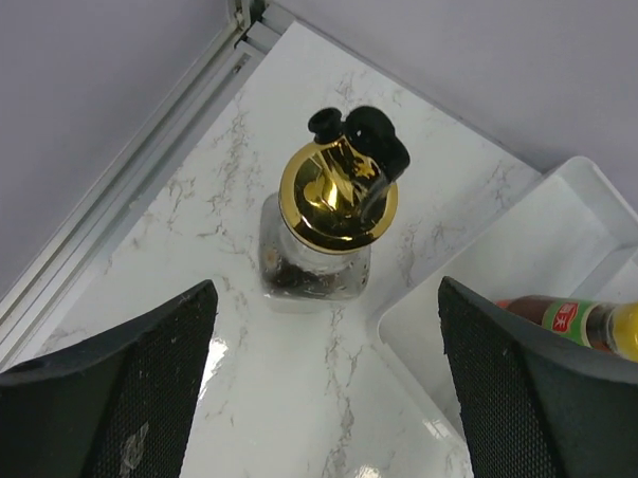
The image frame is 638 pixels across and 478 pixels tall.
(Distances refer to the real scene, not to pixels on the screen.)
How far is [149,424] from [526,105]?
0.41 m

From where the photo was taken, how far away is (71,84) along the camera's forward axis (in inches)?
12.55

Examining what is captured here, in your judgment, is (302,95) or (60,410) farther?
(302,95)

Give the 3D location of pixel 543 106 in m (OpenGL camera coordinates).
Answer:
(0.206, 0.122, -0.371)

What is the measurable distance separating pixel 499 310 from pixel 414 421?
29.0 centimetres

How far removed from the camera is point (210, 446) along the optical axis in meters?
0.34

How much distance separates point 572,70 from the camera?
1.068 feet

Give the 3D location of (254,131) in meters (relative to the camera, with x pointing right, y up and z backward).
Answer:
(-0.063, 0.105, -0.404)

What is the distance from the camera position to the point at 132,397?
0.09 meters

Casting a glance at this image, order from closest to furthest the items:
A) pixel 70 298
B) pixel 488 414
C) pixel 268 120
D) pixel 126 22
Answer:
pixel 488 414 → pixel 126 22 → pixel 70 298 → pixel 268 120

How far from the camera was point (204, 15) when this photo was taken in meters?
0.42

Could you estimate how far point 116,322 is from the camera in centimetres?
35.5

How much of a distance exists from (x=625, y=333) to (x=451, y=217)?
0.704 ft

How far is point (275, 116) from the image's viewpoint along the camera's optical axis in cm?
41.0

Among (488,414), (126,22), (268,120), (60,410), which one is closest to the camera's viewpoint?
(60,410)

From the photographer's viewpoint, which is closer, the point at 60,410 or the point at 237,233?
the point at 60,410

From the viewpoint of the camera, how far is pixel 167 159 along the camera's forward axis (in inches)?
15.90

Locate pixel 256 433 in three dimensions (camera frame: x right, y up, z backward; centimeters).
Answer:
(-5.2, -16.2, -34.7)

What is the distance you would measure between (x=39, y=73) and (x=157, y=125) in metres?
0.14

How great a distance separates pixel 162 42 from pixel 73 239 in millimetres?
200

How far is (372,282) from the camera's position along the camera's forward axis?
1.258ft

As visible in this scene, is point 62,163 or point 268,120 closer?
point 62,163

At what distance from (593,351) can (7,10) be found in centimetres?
32.9
